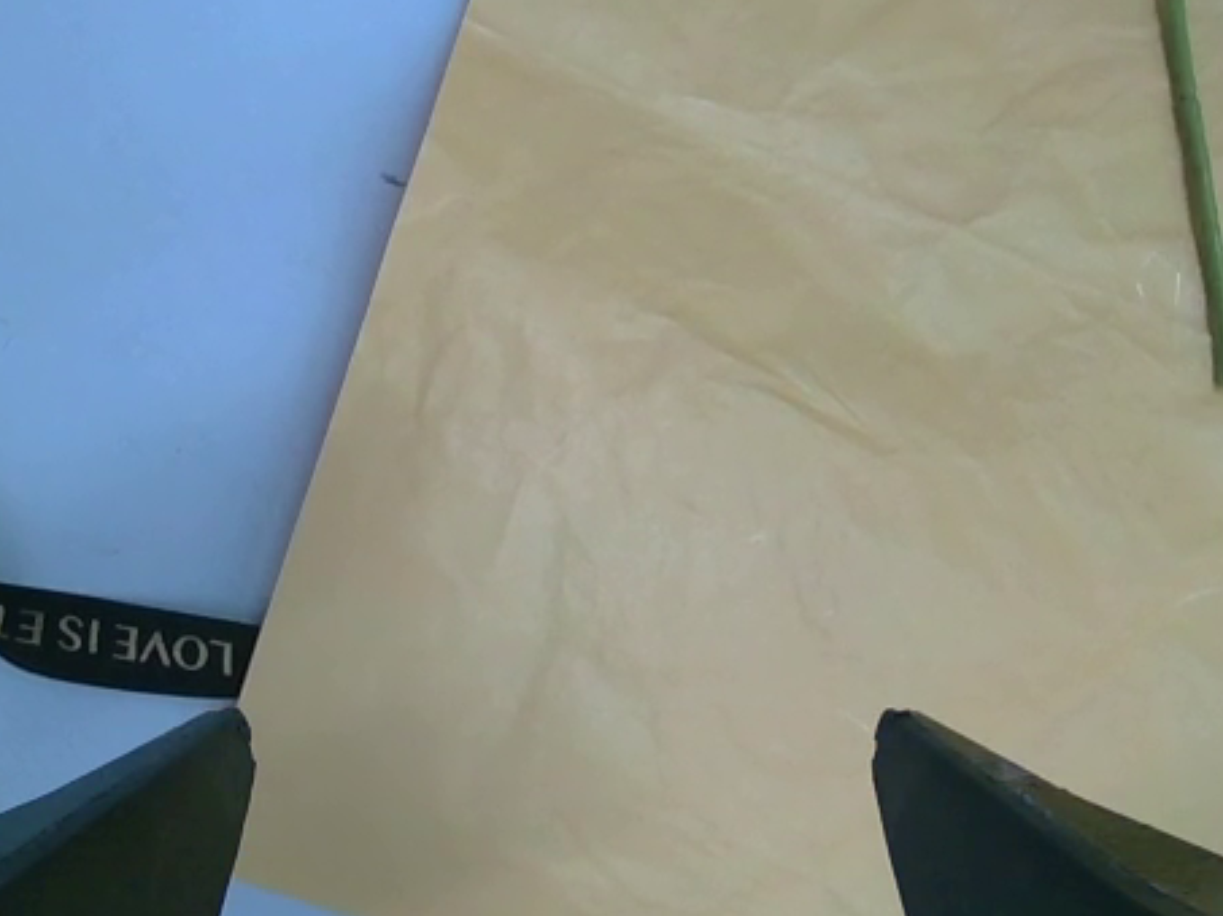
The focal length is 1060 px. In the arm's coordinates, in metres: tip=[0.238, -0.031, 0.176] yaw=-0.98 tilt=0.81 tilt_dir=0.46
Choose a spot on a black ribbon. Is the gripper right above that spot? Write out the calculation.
Black ribbon: at (58, 636)
Where the gripper would land: (492, 630)
Gap right in the image: about -0.120 m
Gap up in the image: about 0.000 m
Image right, in the arm's axes = (cos(yaw), sin(yaw)) = (cos(-0.98), sin(-0.98)) = (0.557, -0.830)
Image up, in the arm's axes = (-sin(yaw), cos(yaw)) = (0.830, 0.557)
Move = gap right * image right + gap up * image up = -0.120 * (0.557, -0.830) + 0.000 * (0.830, 0.557) = (-0.067, 0.100) m
Goal = tip + move = (0.238, -0.031) + (-0.067, 0.100) = (0.171, 0.069) m
Length of the move = sqrt((-0.067)^2 + 0.100^2) = 0.120 m
Lined up (within 0.02 m)? 0.120 >= 0.02, so no
